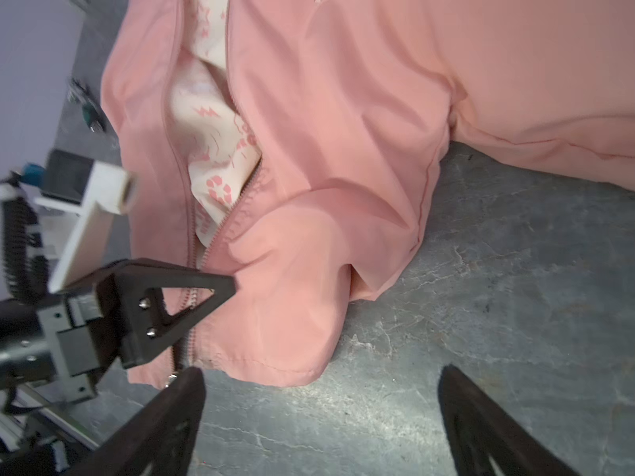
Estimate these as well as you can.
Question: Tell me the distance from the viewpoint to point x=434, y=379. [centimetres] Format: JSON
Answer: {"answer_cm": 21.3}

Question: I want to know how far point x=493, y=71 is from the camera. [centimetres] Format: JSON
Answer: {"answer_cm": 16.4}

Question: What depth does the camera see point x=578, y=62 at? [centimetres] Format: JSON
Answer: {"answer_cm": 14.3}

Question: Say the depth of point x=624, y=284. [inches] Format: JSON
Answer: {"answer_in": 6.9}

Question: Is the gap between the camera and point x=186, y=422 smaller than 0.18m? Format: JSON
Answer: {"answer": true}

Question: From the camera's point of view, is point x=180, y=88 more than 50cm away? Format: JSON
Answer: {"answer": false}

